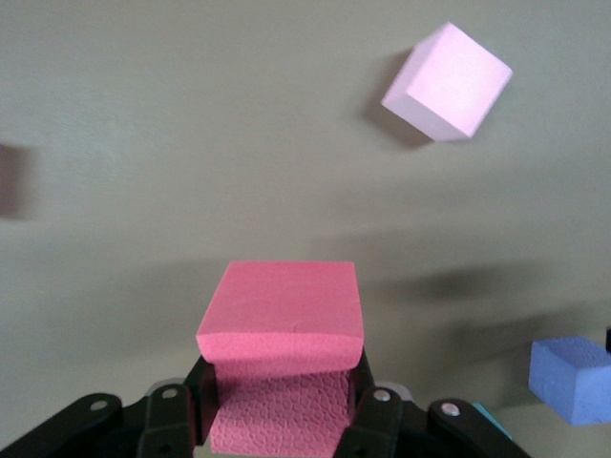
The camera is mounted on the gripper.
- Work out how far pixel (214, 156) is from the camera's viewpoint.
A: 32.2 centimetres
B: 48.3 centimetres
- A
- i need the depth for pixel (134, 391)
A: 35.5 centimetres
B: 69.9 centimetres
- A
- State how much farther from the camera pixel (502, 303) is than pixel (287, 80).
A: 13.9 centimetres
B: 6.7 centimetres
C: 28.9 centimetres
- B
- How far off is pixel (127, 310) from whoever took this picture?
A: 11.3 centimetres
B: 33.9 centimetres
C: 58.7 centimetres
D: 19.6 centimetres
- B
- Checking: how far is pixel (412, 253) from my camera right now?
A: 36.1 centimetres
B: 60.8 centimetres
C: 102.3 centimetres
- A
